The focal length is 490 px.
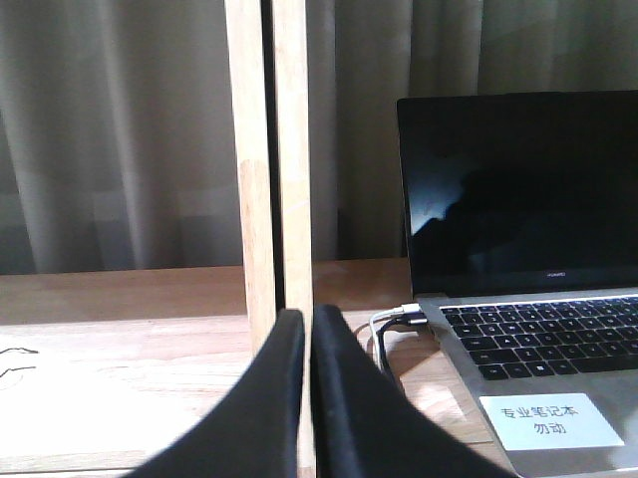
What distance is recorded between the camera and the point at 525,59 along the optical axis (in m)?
0.619

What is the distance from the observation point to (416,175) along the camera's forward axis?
51.2 centimetres

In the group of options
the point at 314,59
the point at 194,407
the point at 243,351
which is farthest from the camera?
the point at 314,59

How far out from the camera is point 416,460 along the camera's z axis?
2.39 inches

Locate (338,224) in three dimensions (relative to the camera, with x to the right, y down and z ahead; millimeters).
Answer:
(40, 8, 669)

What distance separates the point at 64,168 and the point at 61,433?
1.232 feet

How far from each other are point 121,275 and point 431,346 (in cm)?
38.6

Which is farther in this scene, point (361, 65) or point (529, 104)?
point (361, 65)

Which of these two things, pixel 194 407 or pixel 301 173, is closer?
pixel 301 173

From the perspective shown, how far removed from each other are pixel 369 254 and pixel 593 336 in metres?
0.303

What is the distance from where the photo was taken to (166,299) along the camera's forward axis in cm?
54.3

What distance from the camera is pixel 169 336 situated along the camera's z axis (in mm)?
468

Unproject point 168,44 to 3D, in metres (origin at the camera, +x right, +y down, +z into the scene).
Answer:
(-0.170, -0.212, 0.600)

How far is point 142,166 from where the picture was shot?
633mm

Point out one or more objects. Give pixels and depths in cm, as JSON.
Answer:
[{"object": "laptop", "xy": [519, 199], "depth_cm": 51.7}, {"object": "shelf post", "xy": [253, 149], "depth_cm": 27.4}, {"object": "label", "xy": [550, 420], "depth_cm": 33.7}]

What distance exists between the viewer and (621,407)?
346mm

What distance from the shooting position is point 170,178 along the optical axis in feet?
2.111

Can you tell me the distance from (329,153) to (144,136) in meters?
0.236
